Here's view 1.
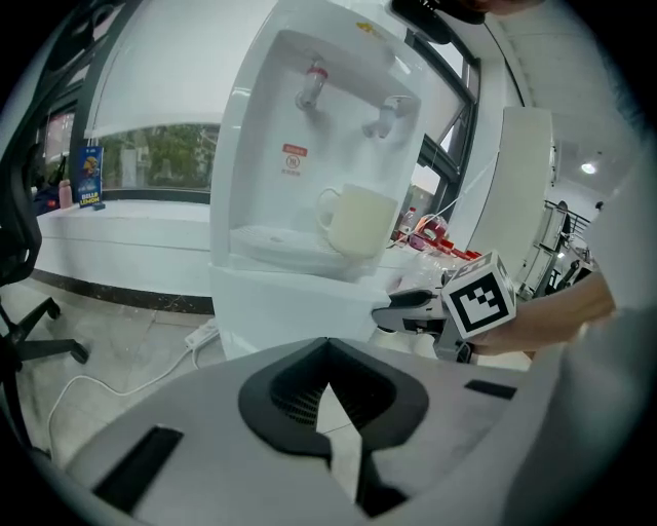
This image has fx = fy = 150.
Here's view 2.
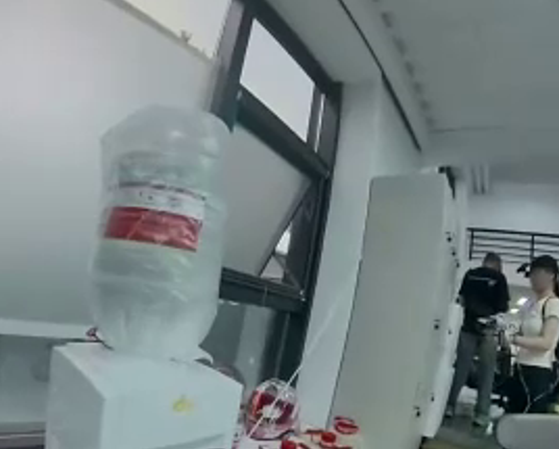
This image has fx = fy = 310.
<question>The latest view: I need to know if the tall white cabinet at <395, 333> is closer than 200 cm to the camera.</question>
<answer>yes</answer>
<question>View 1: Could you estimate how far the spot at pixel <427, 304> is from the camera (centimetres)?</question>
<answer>It's roughly 19.1 cm from the lens.</answer>
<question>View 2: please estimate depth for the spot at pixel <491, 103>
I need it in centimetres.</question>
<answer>Depth: 239.4 cm.</answer>
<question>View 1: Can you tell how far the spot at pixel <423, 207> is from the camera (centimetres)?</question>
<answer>Roughly 124.1 cm from the viewpoint.</answer>
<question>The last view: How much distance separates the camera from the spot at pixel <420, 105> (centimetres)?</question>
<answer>Depth: 259.9 cm.</answer>
